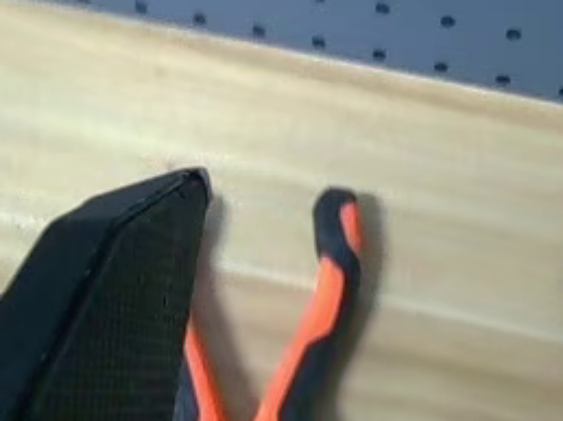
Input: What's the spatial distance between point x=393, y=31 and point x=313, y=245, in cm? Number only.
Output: 9.2
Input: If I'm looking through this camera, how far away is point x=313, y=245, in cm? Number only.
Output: 30.9
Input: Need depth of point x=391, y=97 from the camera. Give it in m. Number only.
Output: 0.344
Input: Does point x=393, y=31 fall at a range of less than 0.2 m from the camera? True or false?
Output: False
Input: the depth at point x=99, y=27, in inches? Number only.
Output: 14.7
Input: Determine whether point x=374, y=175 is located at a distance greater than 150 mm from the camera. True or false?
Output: True
